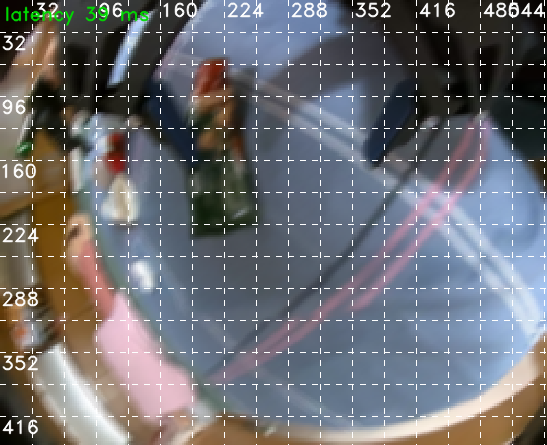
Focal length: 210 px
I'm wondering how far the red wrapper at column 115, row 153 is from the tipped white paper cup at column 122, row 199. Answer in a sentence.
The 3D distance between the tipped white paper cup at column 122, row 199 and the red wrapper at column 115, row 153 comes to 9.0 cm.
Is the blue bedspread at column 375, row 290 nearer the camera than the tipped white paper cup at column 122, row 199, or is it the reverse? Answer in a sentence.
In the depth comparison of the blue bedspread at column 375, row 290 and the tipped white paper cup at column 122, row 199, the closer one is the blue bedspread.
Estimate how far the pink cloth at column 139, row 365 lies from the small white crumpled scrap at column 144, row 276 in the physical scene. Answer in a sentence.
The direct distance between the small white crumpled scrap at column 144, row 276 and the pink cloth at column 139, row 365 works out to 51.2 cm.
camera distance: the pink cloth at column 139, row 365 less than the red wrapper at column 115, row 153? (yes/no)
no
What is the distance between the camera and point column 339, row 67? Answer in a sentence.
Along the camera's viewing axis, point column 339, row 67 is 11.5 cm out.
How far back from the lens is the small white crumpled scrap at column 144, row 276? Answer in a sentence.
The estimated depth of the small white crumpled scrap at column 144, row 276 from the camera is 31.6 cm.
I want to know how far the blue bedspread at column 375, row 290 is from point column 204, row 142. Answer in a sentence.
The vector from the blue bedspread at column 375, row 290 to point column 204, row 142 has a length of 17.3 cm.
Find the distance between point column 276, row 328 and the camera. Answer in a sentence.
From the lens, point column 276, row 328 is about 21.3 cm away.
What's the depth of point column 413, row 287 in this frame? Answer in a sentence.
Seen from the camera, point column 413, row 287 lies at a depth of 12.9 cm.
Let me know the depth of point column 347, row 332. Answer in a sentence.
From the lens, point column 347, row 332 is about 17.0 cm away.
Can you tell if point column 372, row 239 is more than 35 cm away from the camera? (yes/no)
no
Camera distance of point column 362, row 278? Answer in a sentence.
From the viewpoint of this photo, point column 362, row 278 is 15.0 cm away.
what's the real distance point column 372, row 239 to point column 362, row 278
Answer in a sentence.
Point column 372, row 239 and point column 362, row 278 sit about 3.3 cm from each other.
